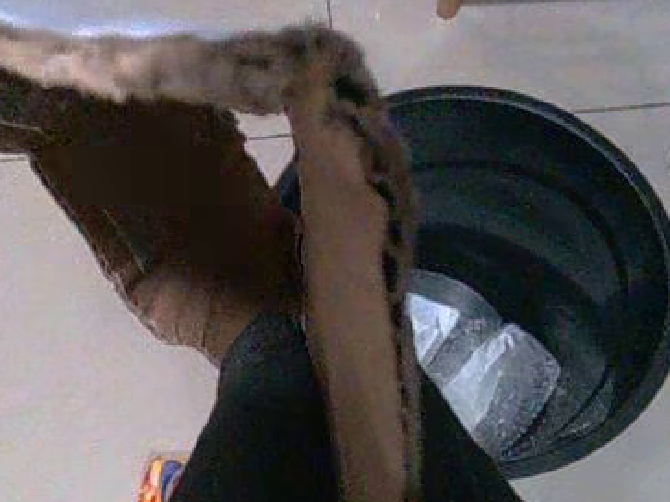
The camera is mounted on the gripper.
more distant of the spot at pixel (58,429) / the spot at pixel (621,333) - the spot at pixel (58,429)
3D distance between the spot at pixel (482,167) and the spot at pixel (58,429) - 17 in
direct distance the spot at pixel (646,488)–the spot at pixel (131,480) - 17 in
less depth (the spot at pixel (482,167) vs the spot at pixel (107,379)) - the spot at pixel (482,167)
